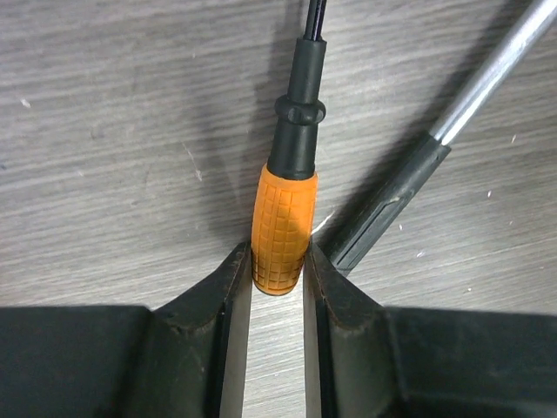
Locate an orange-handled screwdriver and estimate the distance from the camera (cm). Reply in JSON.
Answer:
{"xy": [283, 226], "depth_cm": 12.0}

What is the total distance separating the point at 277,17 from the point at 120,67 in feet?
0.156

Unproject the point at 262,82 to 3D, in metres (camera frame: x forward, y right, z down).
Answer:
(0.108, -0.005, -0.040)

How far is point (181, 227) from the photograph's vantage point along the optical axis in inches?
5.35

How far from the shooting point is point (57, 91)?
0.099 m

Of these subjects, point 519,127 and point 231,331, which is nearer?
point 231,331

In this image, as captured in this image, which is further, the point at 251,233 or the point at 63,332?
the point at 251,233

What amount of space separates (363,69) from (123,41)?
73 mm

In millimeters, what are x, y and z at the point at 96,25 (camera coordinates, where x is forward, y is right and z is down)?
(91, -49, -50)

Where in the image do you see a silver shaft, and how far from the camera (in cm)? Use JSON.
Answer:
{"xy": [486, 85], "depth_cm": 11.1}

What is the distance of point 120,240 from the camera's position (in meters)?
0.134

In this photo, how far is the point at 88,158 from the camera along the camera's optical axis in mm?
112

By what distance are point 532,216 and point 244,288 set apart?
149 mm

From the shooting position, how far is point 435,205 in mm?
152

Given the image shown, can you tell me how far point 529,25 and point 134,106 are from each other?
4.85 inches

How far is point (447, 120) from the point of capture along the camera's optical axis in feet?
0.391

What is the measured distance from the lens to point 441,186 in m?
0.147

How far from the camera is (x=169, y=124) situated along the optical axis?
0.363 feet

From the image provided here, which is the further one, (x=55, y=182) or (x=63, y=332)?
(x=55, y=182)
